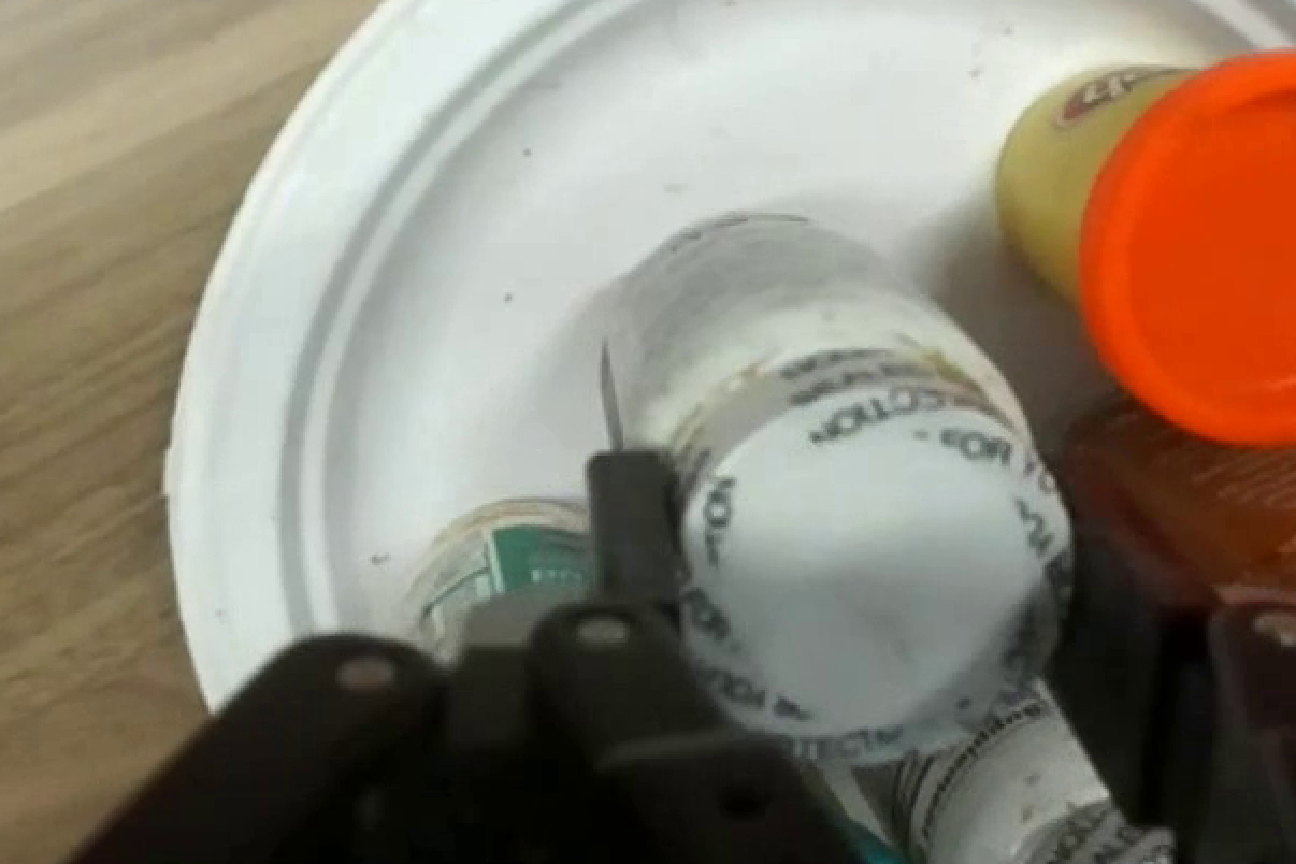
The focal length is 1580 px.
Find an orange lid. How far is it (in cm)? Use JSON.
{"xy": [1279, 213], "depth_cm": 20.0}
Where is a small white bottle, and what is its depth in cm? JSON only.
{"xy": [877, 540], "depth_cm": 15.1}
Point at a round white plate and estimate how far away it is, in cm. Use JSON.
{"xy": [755, 20], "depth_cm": 23.8}
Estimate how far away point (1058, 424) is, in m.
0.260
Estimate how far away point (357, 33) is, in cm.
22.1
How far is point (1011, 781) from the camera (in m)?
0.207
